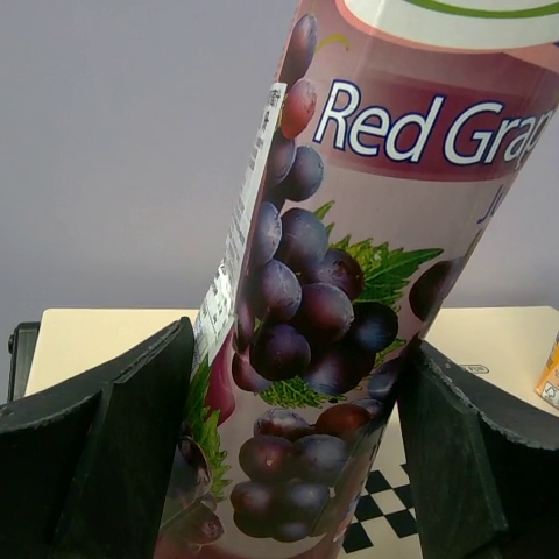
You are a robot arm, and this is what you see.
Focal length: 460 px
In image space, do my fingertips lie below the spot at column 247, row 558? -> no
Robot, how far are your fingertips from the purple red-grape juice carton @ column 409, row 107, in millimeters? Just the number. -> 88
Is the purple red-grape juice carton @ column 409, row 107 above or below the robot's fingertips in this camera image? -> above
